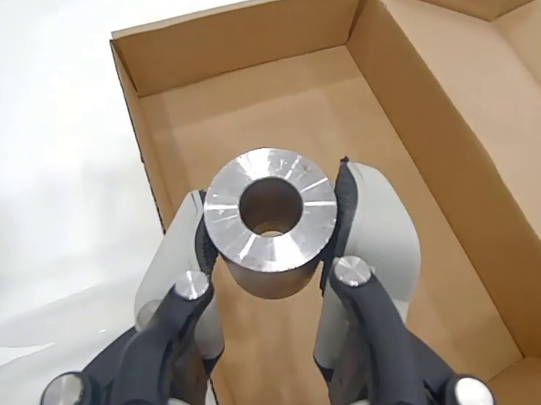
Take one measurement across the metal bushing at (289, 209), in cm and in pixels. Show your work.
Actual size ≈ 4.0 cm
Endpoints: (220, 253), (331, 184)
Size in pixels = √((331 - 220)² + (253 - 184)²) = 131 px
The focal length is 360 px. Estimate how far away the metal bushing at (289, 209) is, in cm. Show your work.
Depth = focal length · actual size / size in pixels = 360 · 4.0 / 131 = 11.0 cm
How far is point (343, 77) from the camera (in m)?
0.330
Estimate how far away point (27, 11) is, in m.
0.337
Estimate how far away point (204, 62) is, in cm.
29.8
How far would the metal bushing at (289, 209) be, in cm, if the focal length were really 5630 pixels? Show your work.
Depth = focal length · actual size / size in pixels = 5630 · 4.0 / 131 = 171.9 cm
